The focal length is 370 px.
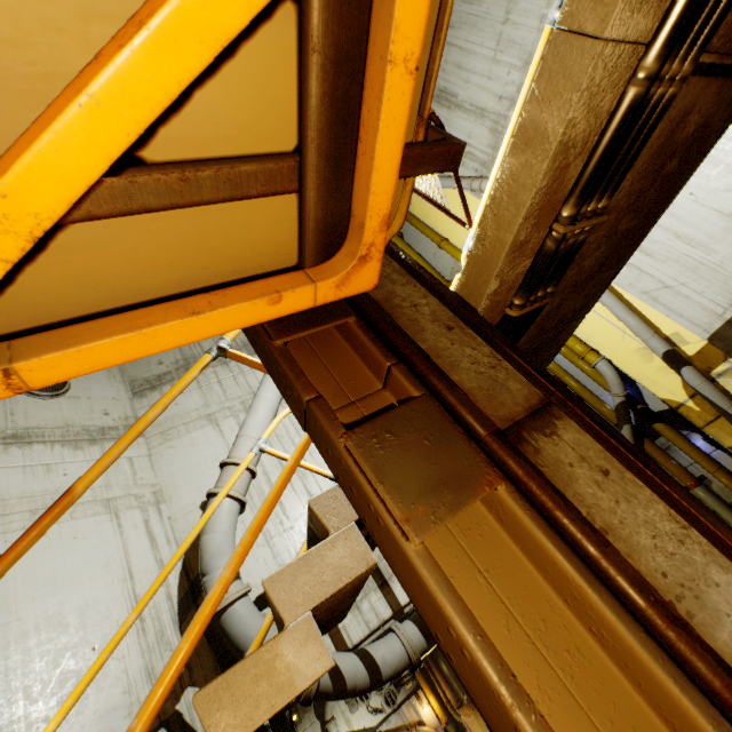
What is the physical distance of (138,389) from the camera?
8211mm

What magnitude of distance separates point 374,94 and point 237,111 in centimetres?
43

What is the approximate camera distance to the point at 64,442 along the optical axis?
6422 millimetres

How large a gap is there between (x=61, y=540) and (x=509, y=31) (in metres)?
11.5

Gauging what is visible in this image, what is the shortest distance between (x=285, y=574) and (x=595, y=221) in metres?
2.57

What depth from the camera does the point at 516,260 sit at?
207cm

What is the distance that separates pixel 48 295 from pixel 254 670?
1.67 m

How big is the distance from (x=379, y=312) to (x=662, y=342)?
6452mm

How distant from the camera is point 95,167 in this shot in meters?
0.73

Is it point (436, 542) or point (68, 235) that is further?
point (436, 542)

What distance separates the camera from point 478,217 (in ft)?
13.5

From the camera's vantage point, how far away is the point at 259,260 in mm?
1499

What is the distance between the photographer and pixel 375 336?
1.84m

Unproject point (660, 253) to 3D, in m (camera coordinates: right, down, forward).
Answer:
(4.93, -1.89, 6.13)

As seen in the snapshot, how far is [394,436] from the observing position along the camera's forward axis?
1.44 m

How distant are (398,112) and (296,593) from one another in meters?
2.01

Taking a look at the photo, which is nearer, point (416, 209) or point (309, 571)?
point (309, 571)

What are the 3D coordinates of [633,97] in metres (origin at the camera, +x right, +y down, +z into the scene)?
(1.14, -1.15, 1.57)

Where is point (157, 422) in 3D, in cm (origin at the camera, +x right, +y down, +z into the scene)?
(-441, 120, 774)

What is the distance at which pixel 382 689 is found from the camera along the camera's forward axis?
18656 millimetres

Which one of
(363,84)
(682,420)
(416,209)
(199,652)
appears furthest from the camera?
(416,209)

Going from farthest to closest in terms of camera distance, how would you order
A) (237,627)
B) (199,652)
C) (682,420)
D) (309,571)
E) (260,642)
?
(682,420), (199,652), (237,627), (260,642), (309,571)
